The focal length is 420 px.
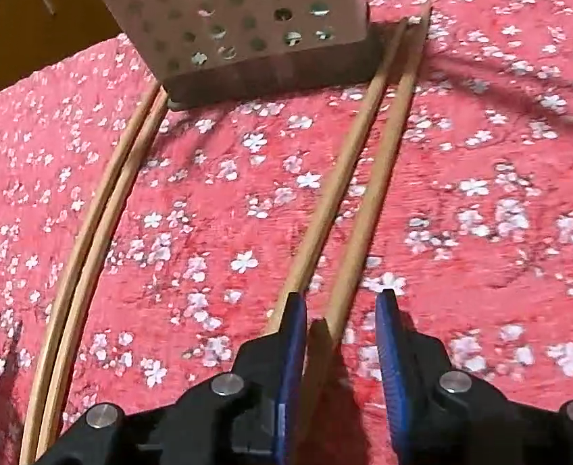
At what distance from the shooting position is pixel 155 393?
5.76 inches

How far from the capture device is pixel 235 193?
18.8 cm

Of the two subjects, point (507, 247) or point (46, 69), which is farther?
point (46, 69)

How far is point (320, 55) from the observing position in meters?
0.20

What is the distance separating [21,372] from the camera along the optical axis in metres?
0.17

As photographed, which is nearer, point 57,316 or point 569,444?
point 569,444

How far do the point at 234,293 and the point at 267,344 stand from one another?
0.200 ft

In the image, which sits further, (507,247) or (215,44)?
(215,44)

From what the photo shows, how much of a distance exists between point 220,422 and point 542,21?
25.6 cm

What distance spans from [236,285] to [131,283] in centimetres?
5.4

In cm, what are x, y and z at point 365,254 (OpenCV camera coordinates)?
(2.8, 0.8, 14.9)

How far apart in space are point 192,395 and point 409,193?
113mm

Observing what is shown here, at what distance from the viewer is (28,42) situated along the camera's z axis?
1399 mm

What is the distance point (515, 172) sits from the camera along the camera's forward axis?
14.5 cm

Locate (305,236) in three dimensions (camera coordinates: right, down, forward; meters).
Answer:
(0.007, 0.002, 0.156)

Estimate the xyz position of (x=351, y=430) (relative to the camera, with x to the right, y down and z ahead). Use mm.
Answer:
(18, 62, 118)

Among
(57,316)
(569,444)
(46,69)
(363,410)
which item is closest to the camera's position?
(569,444)

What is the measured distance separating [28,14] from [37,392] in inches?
68.67

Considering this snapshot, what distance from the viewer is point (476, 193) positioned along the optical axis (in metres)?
0.15

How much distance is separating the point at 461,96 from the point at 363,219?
3.21 inches

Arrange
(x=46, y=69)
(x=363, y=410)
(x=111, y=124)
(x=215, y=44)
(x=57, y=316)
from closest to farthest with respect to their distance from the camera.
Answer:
(x=363, y=410)
(x=57, y=316)
(x=215, y=44)
(x=111, y=124)
(x=46, y=69)

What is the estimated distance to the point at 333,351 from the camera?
0.13 metres

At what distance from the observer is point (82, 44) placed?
142.2 centimetres
